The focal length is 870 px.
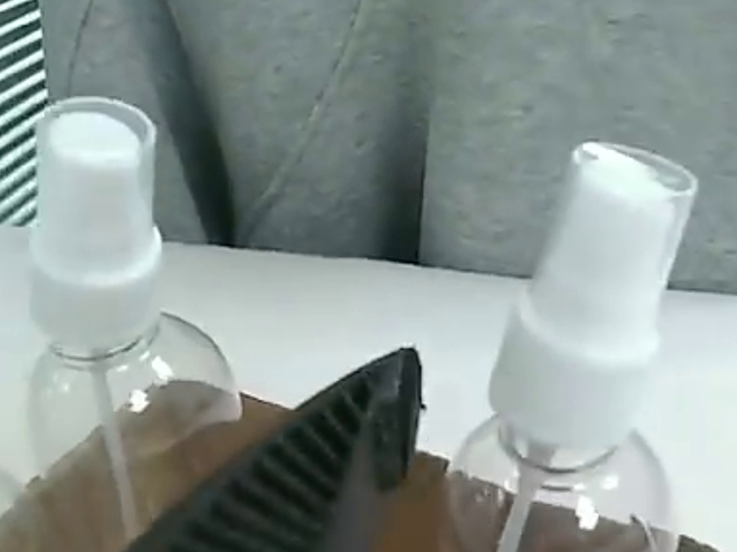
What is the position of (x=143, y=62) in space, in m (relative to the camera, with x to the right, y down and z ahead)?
(-0.106, -0.102, 0.427)

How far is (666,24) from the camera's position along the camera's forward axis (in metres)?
0.32

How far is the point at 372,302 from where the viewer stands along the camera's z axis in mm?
400

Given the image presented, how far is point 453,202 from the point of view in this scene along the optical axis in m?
0.40

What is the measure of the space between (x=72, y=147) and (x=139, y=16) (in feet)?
0.93

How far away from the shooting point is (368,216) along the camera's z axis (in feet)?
1.45

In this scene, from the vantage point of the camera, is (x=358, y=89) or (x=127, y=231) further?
(x=358, y=89)

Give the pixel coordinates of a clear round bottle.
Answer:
(560, 545)

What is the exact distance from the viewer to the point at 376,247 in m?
0.46

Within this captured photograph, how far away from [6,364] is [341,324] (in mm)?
137

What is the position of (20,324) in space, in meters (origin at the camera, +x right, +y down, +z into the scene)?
(-0.151, 0.021, 0.404)

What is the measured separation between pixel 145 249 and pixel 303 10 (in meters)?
0.23

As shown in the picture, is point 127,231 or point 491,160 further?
point 491,160

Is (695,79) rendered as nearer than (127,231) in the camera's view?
No

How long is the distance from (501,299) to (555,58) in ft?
0.37

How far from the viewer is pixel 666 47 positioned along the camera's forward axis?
1.056ft

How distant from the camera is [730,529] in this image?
275 mm

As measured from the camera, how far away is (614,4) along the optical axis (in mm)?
319
